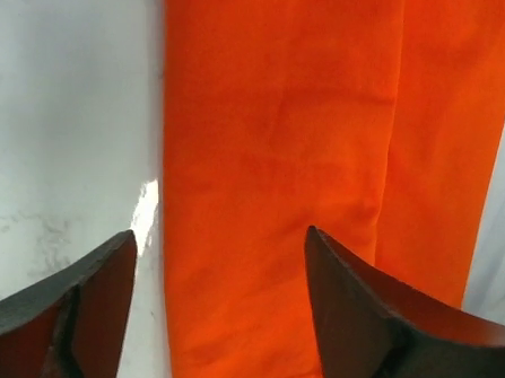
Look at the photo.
Camera view: the orange cloth seen at x=344, y=49 left or right of the gripper?
(A) right (B) left
Answer: A
What advance is still needed to bring the fingertips level with the orange cloth seen at x=344, y=49?
(A) 324 millimeters (B) 180 millimeters (C) 100 millimeters
Answer: C
